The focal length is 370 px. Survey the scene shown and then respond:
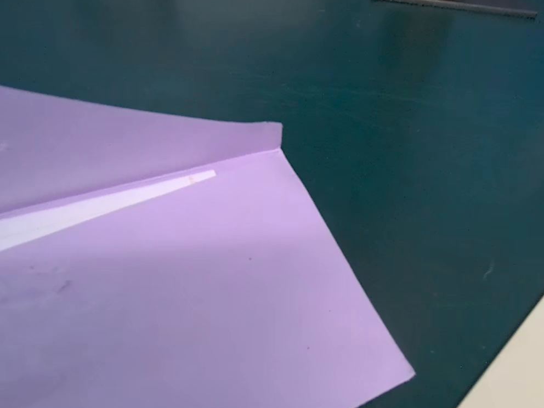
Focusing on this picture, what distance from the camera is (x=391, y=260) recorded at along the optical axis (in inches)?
5.24

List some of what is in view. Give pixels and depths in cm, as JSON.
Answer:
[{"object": "purple envelope", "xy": [52, 305], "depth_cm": 12.4}]

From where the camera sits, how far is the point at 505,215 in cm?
14.6

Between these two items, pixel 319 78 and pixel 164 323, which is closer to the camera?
pixel 164 323

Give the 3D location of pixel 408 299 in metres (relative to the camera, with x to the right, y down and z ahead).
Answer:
(0.049, 0.032, 0.123)

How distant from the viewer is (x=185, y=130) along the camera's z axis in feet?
0.48

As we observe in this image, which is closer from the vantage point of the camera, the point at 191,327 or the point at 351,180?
the point at 191,327

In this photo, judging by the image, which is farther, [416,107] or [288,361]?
[416,107]

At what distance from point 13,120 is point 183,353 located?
0.08 meters

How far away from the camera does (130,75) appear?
197mm

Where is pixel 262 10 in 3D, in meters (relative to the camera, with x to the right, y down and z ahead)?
(-0.002, -0.107, 0.243)

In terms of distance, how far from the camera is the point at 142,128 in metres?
0.14

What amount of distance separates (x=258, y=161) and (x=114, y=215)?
0.06 metres

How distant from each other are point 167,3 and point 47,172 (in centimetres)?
13.9

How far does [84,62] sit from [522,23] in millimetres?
278

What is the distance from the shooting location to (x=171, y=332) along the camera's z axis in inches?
4.63

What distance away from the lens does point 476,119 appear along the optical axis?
0.19 m

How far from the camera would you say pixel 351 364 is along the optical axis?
0.11m
